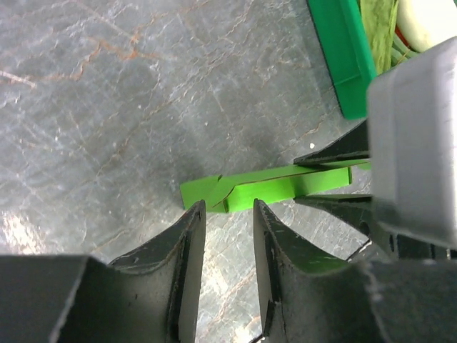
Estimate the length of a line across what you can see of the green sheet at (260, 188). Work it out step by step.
True size ~ 14.7 cm
Endpoints: (183, 199), (351, 176)
Size in the image = sqrt((351 - 183)**2 + (199 - 176)**2) = 170 px
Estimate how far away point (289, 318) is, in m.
0.065
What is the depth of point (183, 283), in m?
0.084
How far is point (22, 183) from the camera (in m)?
0.199
